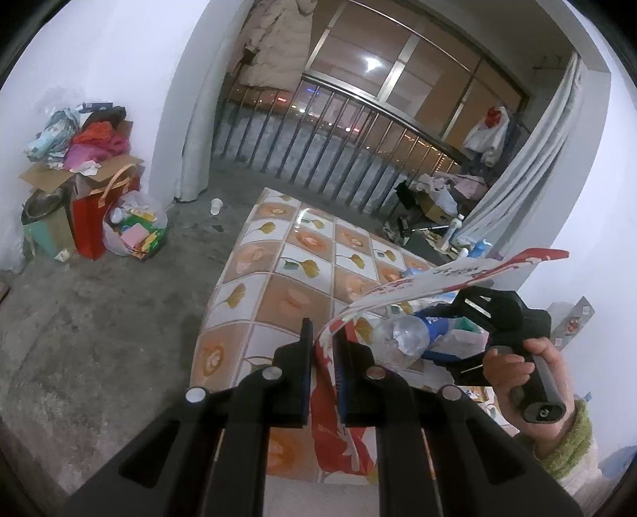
Question: What is the depth value of the surface at (147, 379)?
Answer: 0.52 m

Question: The surface at (414, 335) is how far from the camera?
Answer: 0.30 m

Question: Say the depth of the surface at (424, 319).
Answer: 0.31 m

Question: How far away from the viewer does the surface at (243, 148) sit?
Answer: 2.07 m

Question: Could you estimate how far the surface at (222, 143) is from the camera?
Answer: 2.04 m

Question: How far is the surface at (430, 98) from me, looking through this camera?
Answer: 1.82 m

Question: Where along the depth axis is the surface at (462, 202), counting from the camera?
Answer: 1.49 m

Question: what's the real distance the surface at (430, 98) to the surface at (222, 143)
Answer: 2.12 m

